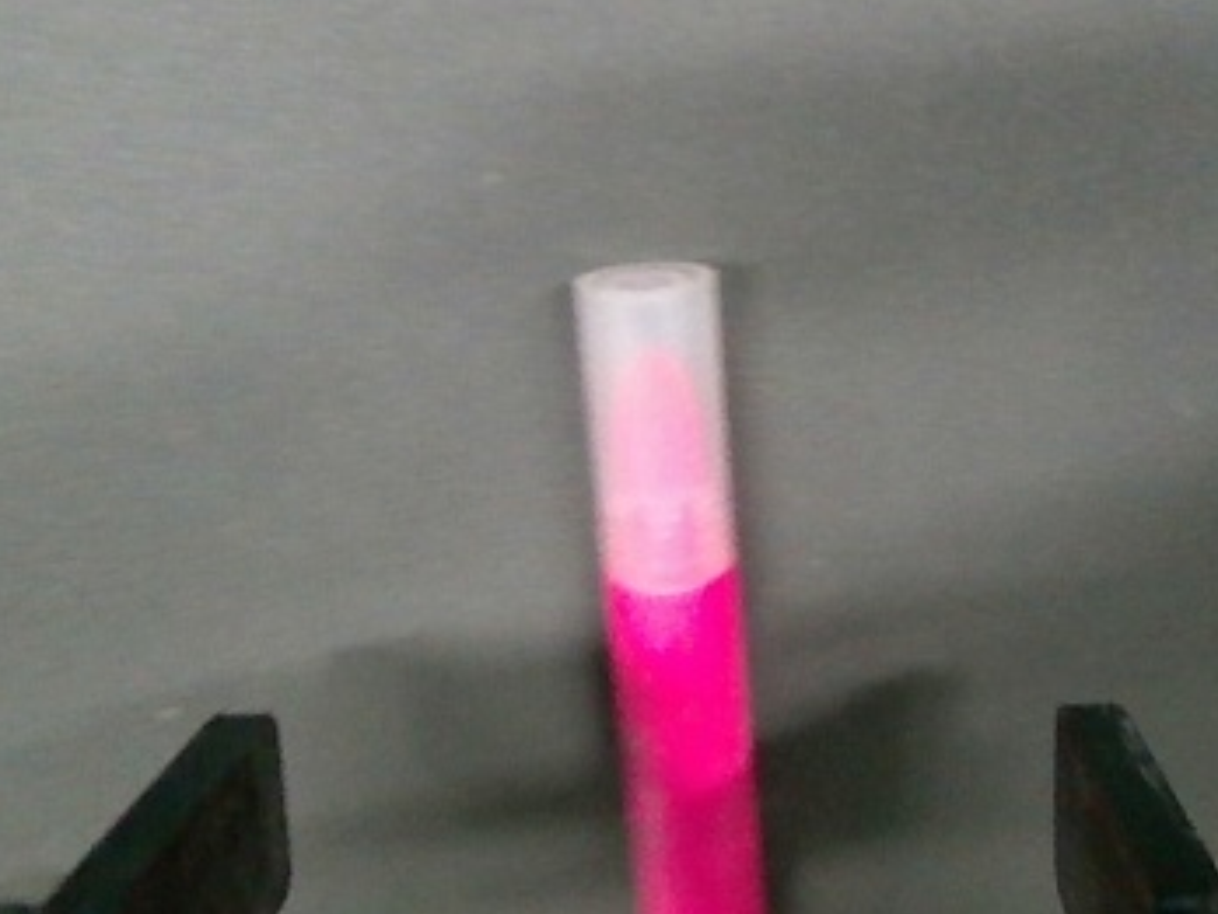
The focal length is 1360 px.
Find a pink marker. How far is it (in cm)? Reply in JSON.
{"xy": [652, 362], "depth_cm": 15.1}
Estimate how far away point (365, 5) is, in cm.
14.6
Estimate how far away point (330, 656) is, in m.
0.165
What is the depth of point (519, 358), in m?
0.157
